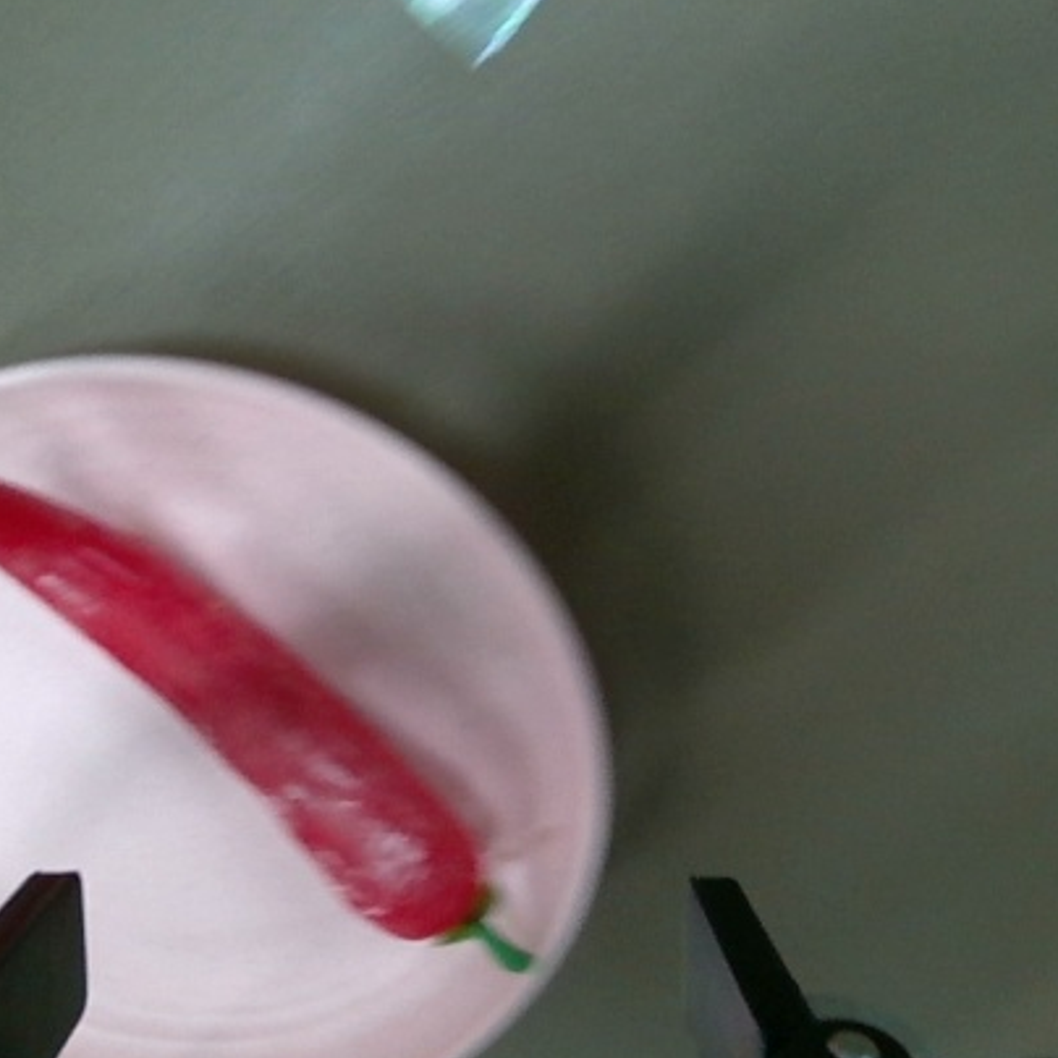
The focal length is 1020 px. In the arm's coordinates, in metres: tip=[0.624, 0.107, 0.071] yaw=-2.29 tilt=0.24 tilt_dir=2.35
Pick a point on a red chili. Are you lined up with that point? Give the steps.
Red chili: at (373, 823)
Spot straight below the gripper: (412, 685)
Gap right in the picture ≈ -0.008 m
Gap up in the picture ≈ -0.023 m
Picture right, in the arm's axes = (cos(yaw), sin(yaw)) = (cos(-2.29), sin(-2.29)) = (-0.659, -0.752)
Picture up, in the arm's axes = (-sin(yaw), cos(yaw)) = (0.752, -0.659)
Move = gap right × picture right + gap up × picture up = -0.008 × (-0.659, -0.752) + (-0.023) × (0.752, -0.659) = (-0.012, 0.021) m
Goal = tip + move = (0.624, 0.107) + (-0.012, 0.021) = (0.612, 0.128) m
Length of the move = √((-0.012)² + 0.021²) = 0.024 m
Lined up (within 0.02 m)? 0.024 ≥ 0.02, so no
